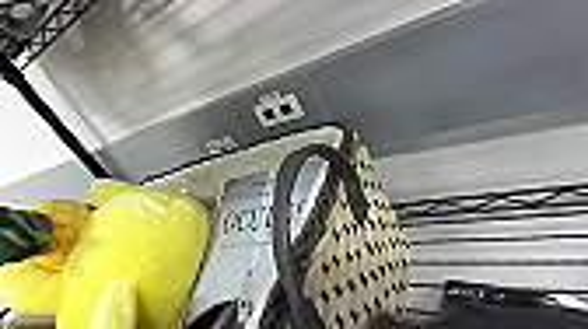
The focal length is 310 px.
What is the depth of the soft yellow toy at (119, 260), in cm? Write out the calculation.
Physical size: about 12.8 cm
Edge pixels: (70, 252), (195, 273)
Apparent size = sqrt((195 - 70)^2 + (273 - 252)^2) = 127 px
Depth = focal length * physical size / apparent size = 310 * 12.8 / 127 = 31.2 cm
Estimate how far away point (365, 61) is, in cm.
33.5
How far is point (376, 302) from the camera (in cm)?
26.3
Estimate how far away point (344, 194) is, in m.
0.255
